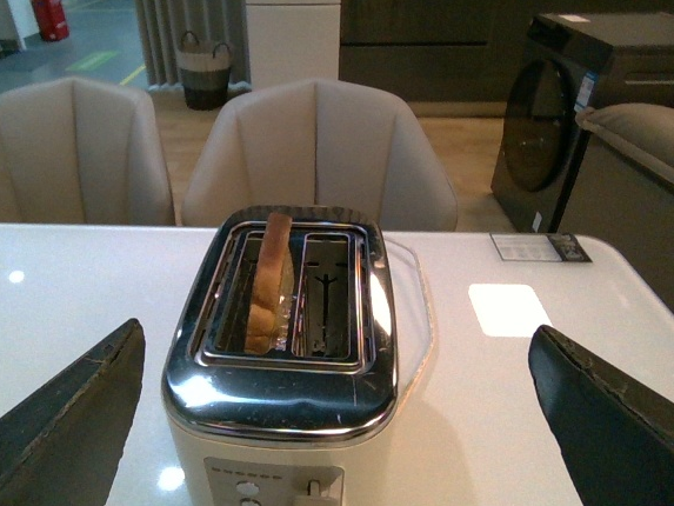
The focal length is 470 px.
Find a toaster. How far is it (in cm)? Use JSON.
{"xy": [278, 428], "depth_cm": 26.6}
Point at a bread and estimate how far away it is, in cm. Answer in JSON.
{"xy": [269, 295], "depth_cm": 33.0}
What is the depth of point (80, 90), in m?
0.94
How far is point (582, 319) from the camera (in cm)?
61.1
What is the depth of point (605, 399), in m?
0.08
